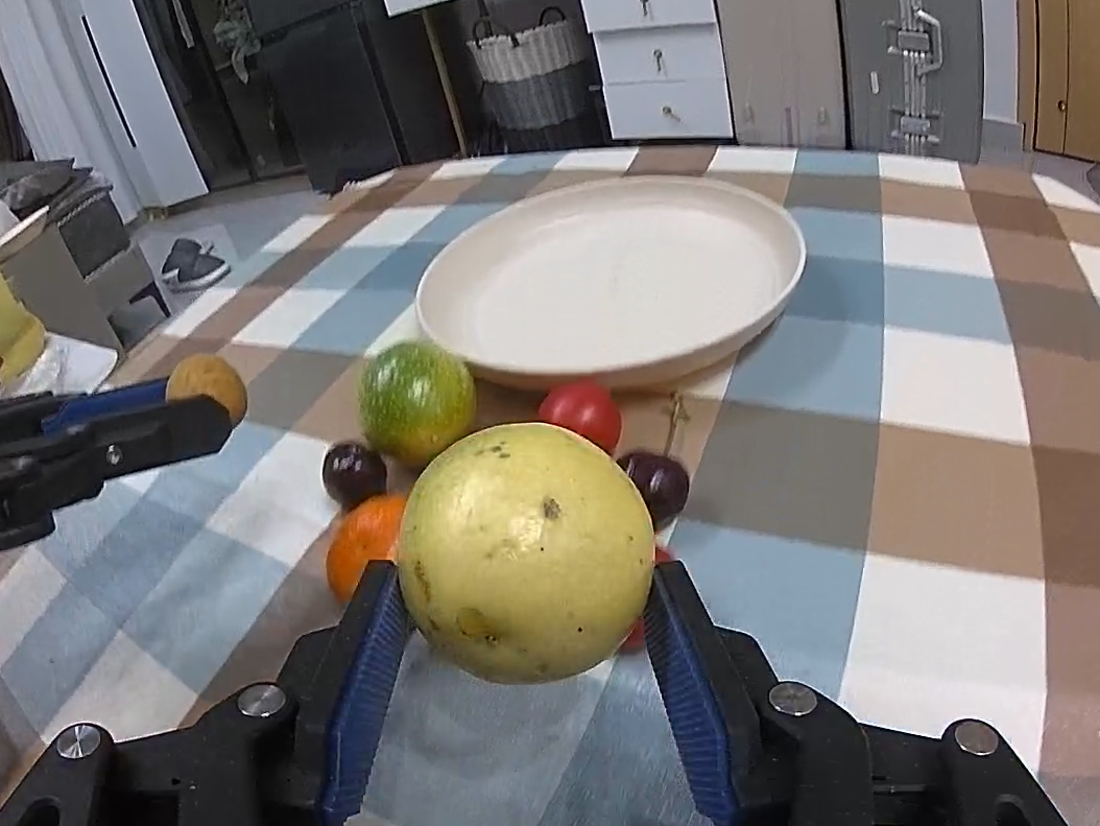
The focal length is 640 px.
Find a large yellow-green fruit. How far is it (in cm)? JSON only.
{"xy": [526, 551], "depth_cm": 9.5}
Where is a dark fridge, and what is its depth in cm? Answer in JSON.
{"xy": [307, 3], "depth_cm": 168.2}
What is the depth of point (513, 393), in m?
0.286
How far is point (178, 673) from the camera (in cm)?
20.4
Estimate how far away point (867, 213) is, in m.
0.341
